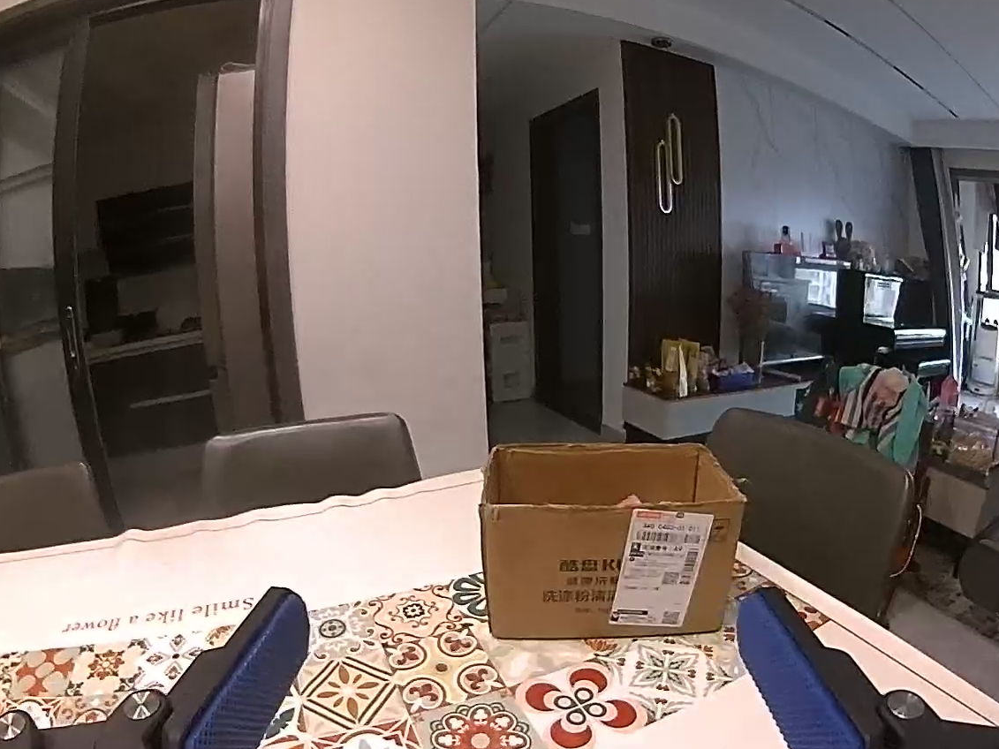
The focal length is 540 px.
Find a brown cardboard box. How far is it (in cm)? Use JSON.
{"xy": [556, 523], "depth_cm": 45.8}
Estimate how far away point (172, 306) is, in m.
3.012
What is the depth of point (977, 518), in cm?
149.0
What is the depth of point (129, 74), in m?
1.987
